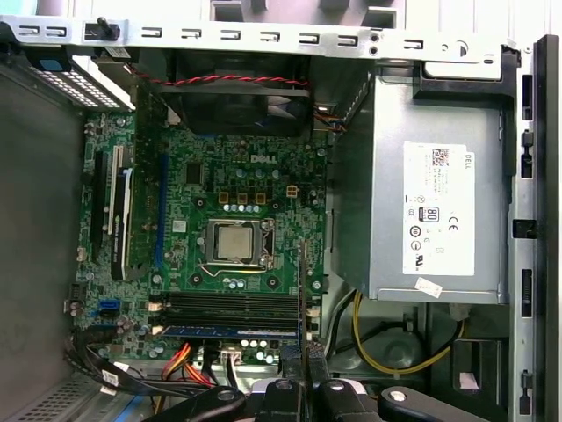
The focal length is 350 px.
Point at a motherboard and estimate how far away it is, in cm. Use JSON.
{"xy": [196, 223], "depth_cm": 34.4}
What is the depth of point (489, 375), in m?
0.20
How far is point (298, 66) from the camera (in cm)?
20.9
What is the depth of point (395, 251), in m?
0.20
